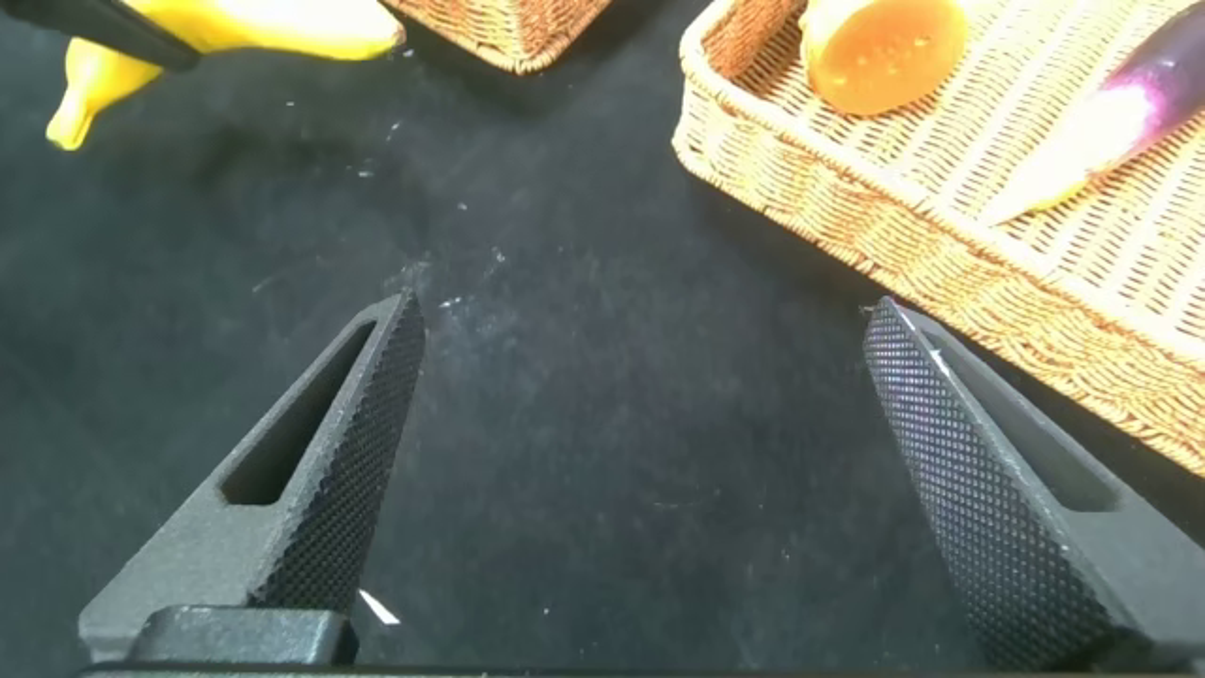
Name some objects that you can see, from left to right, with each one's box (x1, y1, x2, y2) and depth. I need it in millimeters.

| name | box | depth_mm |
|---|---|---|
| wicker basket | [674, 0, 1205, 475] | 229 |
| purple eggplant | [985, 0, 1205, 224] | 286 |

